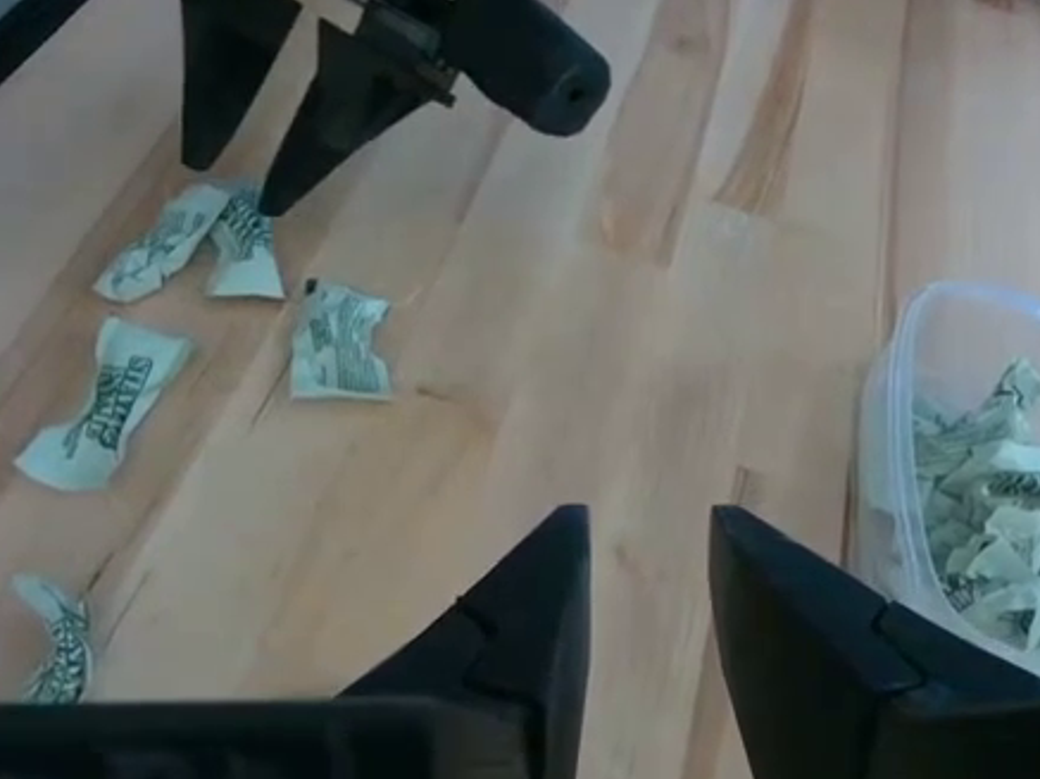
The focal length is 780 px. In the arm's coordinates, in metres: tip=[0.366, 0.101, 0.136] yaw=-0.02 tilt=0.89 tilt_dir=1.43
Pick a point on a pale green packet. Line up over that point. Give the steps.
Pale green packet: at (70, 456)
Going straight down, the gripper lands at: (553, 715)
Offset right in the picture ≈ -0.150 m
Offset up in the picture ≈ 0.067 m
Picture right, in the arm's axes = (cos(yaw), sin(yaw)) = (cos(-0.02), sin(-0.02)) = (1.000, -0.020)
Picture up, in the arm's axes = (-sin(yaw), cos(yaw)) = (0.020, 1.000)
Move = offset right × picture right + offset up × picture up = -0.150 × (1.000, -0.020) + 0.067 × (0.020, 1.000) = (-0.149, 0.070) m
Goal = tip + move = (0.366, 0.101) + (-0.149, 0.070) = (0.217, 0.171) m
Length of the move = √((-0.149)² + 0.070²) = 0.165 m
Lined up before the move (within 0.02 m)? 0.165 ≥ 0.02, so no
